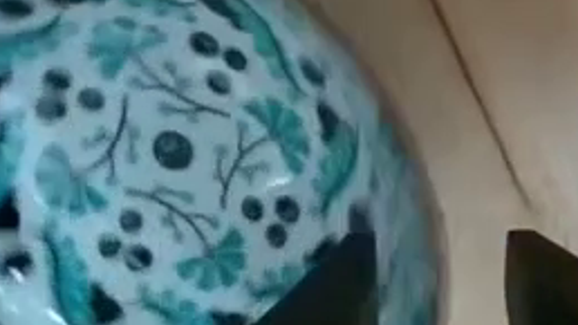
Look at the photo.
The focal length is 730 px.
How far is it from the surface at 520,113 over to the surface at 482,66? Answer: I get 1.2 centimetres.
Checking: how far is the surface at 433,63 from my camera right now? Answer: 13.9 centimetres, roughly.
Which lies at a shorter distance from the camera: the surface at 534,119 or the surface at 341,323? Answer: The surface at 341,323 is closer.
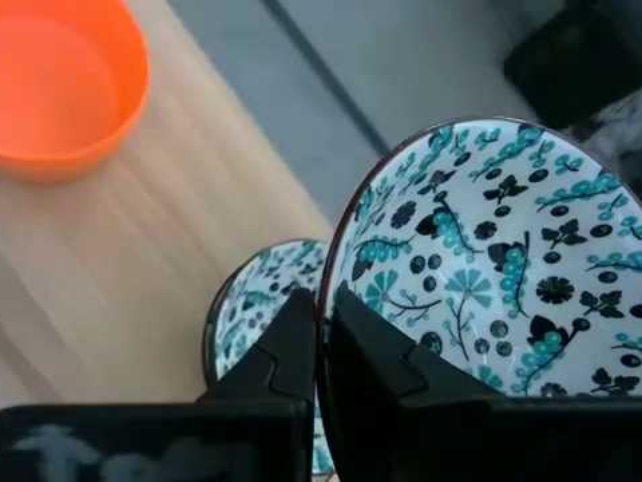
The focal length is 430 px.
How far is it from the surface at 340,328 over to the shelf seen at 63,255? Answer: I get 22.5 centimetres.
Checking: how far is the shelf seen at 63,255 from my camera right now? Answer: 24.7 centimetres, roughly.
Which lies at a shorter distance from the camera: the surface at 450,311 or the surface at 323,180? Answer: The surface at 450,311 is closer.
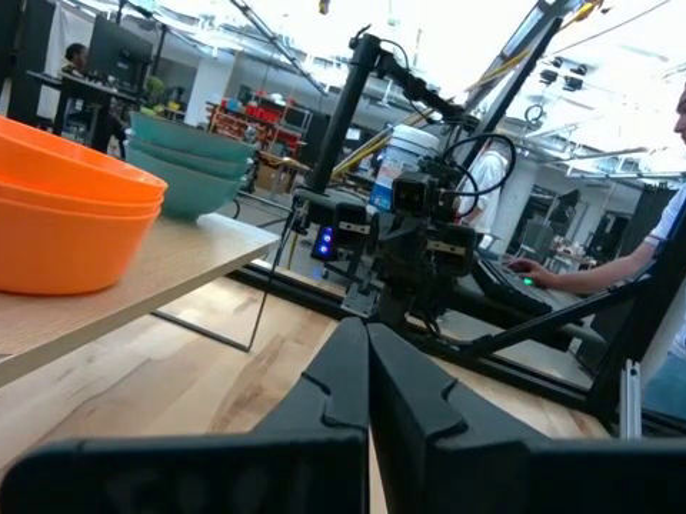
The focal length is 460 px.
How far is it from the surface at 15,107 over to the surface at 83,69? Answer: I get 76.7 centimetres.
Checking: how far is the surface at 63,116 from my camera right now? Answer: 255.4 centimetres, roughly.
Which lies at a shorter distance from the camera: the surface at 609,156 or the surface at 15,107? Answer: The surface at 15,107 is closer.
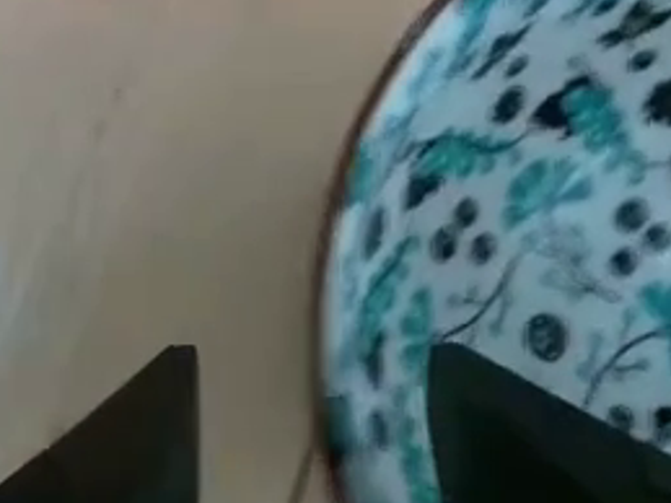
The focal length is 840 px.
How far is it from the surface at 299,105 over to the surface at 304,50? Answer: I get 1.1 centimetres.
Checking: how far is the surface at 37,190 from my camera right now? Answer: 13.8 centimetres, roughly.
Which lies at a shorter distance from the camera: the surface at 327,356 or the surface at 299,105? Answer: The surface at 327,356 is closer.
